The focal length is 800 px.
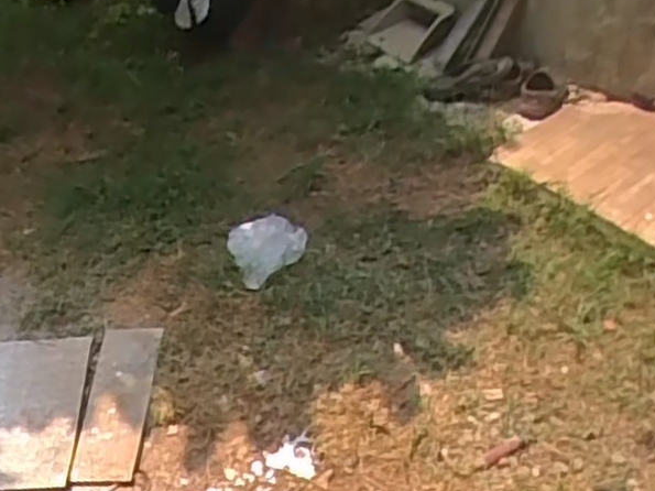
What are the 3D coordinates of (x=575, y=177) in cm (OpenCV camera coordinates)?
(58.4, -16.0, 195.4)

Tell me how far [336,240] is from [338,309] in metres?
0.20

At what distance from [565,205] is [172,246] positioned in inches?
37.76

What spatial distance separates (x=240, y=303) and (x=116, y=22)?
1.37 m

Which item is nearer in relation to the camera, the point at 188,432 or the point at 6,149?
the point at 188,432

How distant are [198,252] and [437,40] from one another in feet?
2.78

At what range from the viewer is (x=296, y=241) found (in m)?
1.91

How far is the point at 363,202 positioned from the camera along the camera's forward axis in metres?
2.07

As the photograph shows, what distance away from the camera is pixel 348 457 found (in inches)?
62.79

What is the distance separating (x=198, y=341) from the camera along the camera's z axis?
5.923ft

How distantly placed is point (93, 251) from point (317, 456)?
0.83m

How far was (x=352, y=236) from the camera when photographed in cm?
196.5

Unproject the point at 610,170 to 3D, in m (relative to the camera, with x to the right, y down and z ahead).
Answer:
(0.670, -0.179, 1.968)

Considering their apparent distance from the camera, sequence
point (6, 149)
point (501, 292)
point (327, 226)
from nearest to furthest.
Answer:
1. point (501, 292)
2. point (327, 226)
3. point (6, 149)

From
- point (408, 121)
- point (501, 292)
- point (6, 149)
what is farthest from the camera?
point (6, 149)

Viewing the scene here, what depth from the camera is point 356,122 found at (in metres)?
2.39

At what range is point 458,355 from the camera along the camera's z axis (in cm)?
171.3

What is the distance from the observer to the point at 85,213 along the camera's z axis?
216.8 centimetres

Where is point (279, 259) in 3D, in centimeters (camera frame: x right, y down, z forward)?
(-11.3, 3.2, 187.3)

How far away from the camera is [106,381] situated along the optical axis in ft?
5.80

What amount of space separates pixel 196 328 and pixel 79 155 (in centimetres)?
88.9

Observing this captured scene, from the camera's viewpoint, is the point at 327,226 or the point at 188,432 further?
the point at 327,226

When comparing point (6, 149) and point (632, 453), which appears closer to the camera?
point (632, 453)
